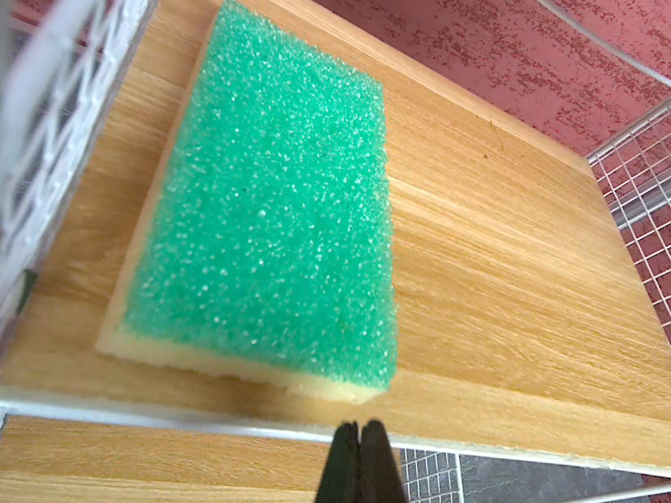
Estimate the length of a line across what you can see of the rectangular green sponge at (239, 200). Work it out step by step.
Real size ≈ 6.8 cm
Opposite edges: (157, 172), (390, 252)
Size in the image = √((390 − 157)² + (252 − 172)²) = 246 px
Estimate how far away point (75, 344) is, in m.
0.098
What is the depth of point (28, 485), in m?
0.251
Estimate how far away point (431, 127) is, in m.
0.232
